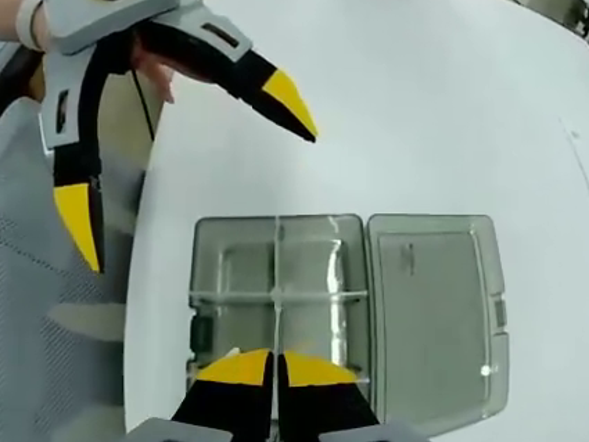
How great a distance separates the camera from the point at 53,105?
0.11 metres

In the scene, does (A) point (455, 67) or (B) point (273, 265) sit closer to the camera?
(B) point (273, 265)

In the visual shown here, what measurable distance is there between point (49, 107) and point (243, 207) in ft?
0.57

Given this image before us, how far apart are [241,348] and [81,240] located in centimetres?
14.1

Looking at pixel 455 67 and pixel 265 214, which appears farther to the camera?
pixel 455 67

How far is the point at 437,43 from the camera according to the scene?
0.34 meters

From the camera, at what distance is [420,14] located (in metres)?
0.37

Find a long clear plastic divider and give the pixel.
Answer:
(277, 272)

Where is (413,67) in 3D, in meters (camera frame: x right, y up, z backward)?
(0.155, 0.195, -0.315)

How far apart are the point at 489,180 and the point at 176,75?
38.8 cm

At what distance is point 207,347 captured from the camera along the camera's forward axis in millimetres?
188

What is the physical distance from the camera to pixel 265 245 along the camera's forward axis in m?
0.24

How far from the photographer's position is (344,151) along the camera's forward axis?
0.27 meters

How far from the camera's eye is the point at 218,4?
0.40m

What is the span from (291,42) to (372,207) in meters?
0.25

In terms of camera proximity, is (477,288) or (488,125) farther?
(488,125)

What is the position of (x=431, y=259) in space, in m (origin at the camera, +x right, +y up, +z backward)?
(0.103, -0.029, -0.201)

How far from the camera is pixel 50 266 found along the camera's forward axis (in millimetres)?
201
